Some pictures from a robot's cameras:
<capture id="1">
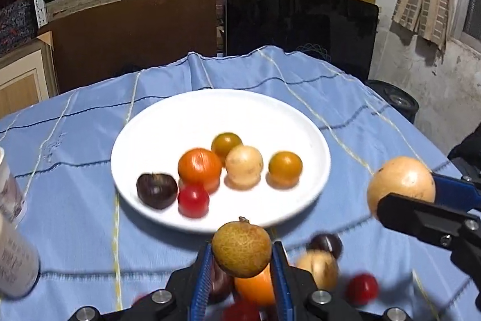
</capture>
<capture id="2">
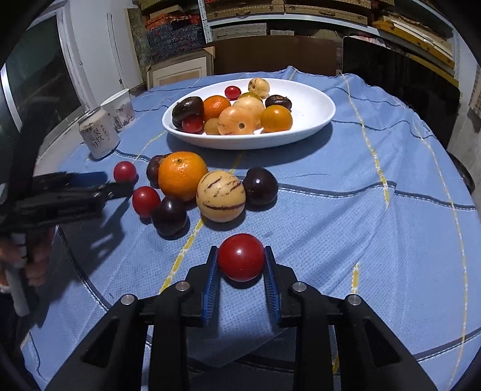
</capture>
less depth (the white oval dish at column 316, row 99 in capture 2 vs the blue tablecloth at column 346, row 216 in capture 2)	the blue tablecloth
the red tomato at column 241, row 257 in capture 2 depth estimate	103mm
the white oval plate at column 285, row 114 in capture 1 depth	348mm
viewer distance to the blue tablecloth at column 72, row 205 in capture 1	250mm
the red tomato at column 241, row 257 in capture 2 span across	29mm
